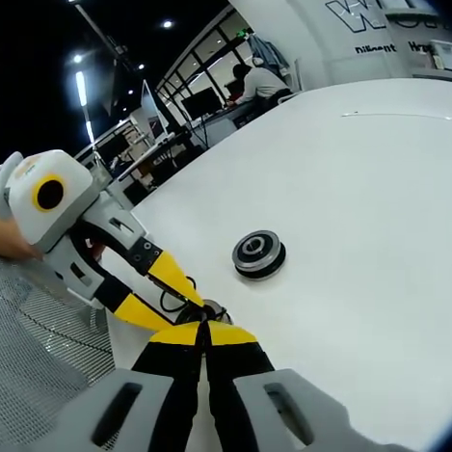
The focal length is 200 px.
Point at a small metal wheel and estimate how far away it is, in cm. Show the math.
Position in the image: (259, 254)
Endpoints: (237, 269), (280, 241)
Apparent size = √((280 − 237)² + (269 − 241)²) = 51 px
True size ≈ 4.0 cm
Depth = focal length × true size / apparent size = 200 × 4.0 / 51 = 15.7 cm
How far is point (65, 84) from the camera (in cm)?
216.6
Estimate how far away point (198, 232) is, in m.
0.273
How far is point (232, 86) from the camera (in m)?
2.777
